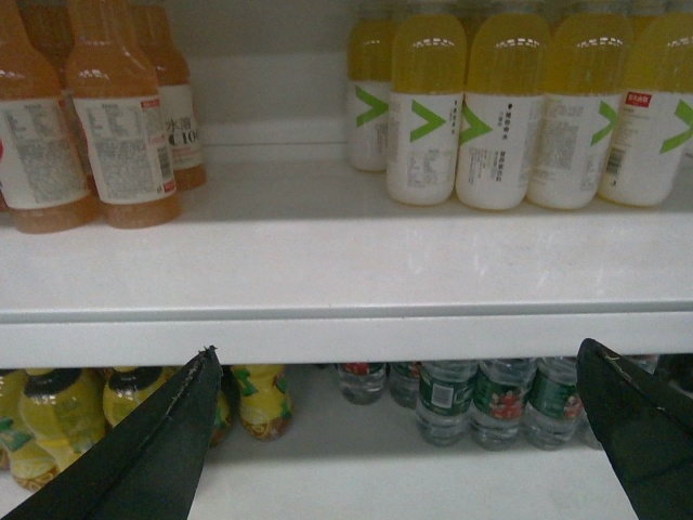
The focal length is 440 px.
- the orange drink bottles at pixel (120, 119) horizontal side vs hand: left
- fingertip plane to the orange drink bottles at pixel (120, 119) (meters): 0.275
